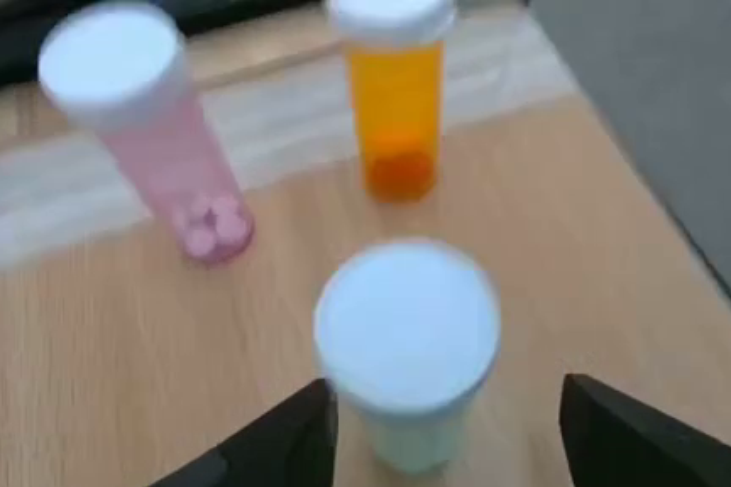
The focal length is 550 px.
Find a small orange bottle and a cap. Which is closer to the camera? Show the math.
Small orange bottle: pixel (395, 31), depth ≈ 10.6 cm
Cap: pixel (405, 315), depth ≈ 7.4 cm
Depths: 7.4 < 10.6
Closer to the camera: cap
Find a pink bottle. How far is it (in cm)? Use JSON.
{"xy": [115, 82], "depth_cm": 9.8}
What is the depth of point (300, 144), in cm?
16.8
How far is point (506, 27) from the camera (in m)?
0.187
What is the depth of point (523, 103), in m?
0.172
